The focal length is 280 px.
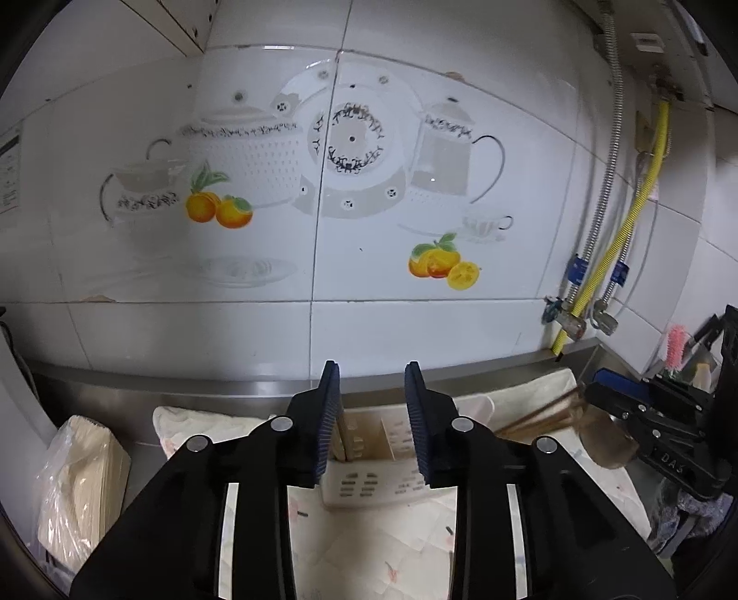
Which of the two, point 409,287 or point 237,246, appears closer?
point 237,246

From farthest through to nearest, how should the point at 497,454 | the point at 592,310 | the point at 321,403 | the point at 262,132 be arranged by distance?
1. the point at 592,310
2. the point at 262,132
3. the point at 321,403
4. the point at 497,454

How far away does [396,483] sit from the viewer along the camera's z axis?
251mm

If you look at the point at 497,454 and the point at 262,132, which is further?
the point at 262,132

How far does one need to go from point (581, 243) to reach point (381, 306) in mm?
352

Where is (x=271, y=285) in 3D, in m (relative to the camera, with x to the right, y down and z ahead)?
(-0.099, -0.013, 0.270)

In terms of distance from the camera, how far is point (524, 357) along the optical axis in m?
0.436

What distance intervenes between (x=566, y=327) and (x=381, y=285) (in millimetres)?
310

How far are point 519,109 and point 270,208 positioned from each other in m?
0.296

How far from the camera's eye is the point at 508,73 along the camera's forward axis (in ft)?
0.713

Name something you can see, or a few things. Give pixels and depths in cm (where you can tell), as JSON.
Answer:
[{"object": "wooden chopstick", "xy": [342, 439]}, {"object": "cream utensil holder", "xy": [369, 480], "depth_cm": 23.9}]

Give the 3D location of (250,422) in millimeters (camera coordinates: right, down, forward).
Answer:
(-141, 145, 287)

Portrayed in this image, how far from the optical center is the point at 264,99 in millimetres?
185

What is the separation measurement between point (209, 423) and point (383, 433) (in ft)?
0.665

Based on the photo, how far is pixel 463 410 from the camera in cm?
30.7

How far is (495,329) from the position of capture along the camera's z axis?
0.393 meters

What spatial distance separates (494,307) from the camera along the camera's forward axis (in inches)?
14.62

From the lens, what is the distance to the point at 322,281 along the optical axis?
0.284m
